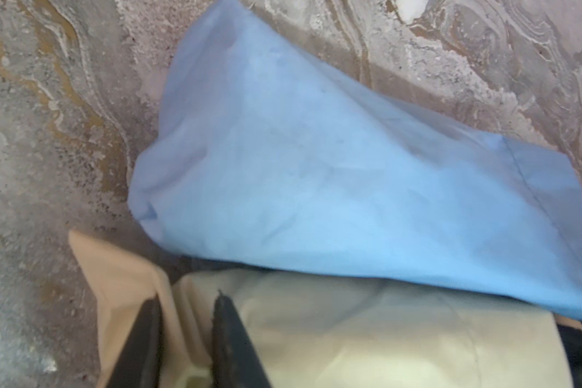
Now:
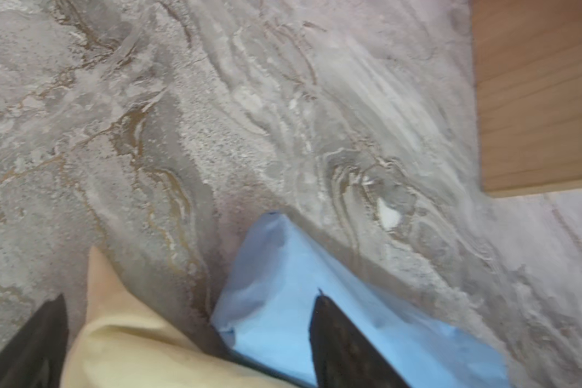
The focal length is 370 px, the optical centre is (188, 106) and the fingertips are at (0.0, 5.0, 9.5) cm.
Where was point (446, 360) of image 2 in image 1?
[507, 180]
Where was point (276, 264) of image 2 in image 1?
[224, 78]
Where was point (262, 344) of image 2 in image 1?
[204, 225]
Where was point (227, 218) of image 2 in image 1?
[147, 44]
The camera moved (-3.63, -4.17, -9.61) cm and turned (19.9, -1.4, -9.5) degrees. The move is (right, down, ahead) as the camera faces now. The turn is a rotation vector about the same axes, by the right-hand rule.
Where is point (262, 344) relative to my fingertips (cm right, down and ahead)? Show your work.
Same point in image 1: (204, 225)
Lens distortion: small
Corrected for the turn = (204, 225) rotated by (-19.9, 1.4, 9.5) degrees = (181, 394)
Shift in x = 181 - 262 = -81 px
Pixels from centre = 181 - 188 = -7 px
Depth = (focal length × move right - pixels from centre × move ahead) / shift = (370 × (-3.63) - (-7) × (-9.61)) / (-81) = (-1343.1 - 67.27) / (-81) = -1410.37 / (-81) = 17.4 cm
Right of the camera ≈ 3.5 cm
Down from the camera ≈ 10.5 cm
Offset = (right, down, depth) - fingertips = (3.5, 10.5, 17.4) - (0.0, 5.0, 9.5) = (3.5, 5.5, 7.9) cm
Between the fingers? no
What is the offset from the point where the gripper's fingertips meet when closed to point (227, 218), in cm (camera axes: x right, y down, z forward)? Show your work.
Same point in image 1: (147, 44)
Lens distortion: small
Corrected for the turn = (147, 44) rotated by (-19.9, 1.4, 9.5) degrees = (156, 168)
Shift in x = 156 - 227 = -71 px
Pixels from centre = 156 - 188 = -32 px
Depth = (focal length × move right - pixels from centre × move ahead) / shift = (370 × (-3.63) - (-32) × (-9.61)) / (-71) = (-1343.1 - 307.52) / (-71) = -1650.62 / (-71) = 23.2 cm
Right of the camera ≈ 2.4 cm
Down from the camera ≈ 6.6 cm
Offset = (right, down, depth) - fingertips = (2.4, 6.6, 23.2) - (0.0, 5.0, 9.5) = (2.4, 1.6, 13.7) cm
Between the fingers? no
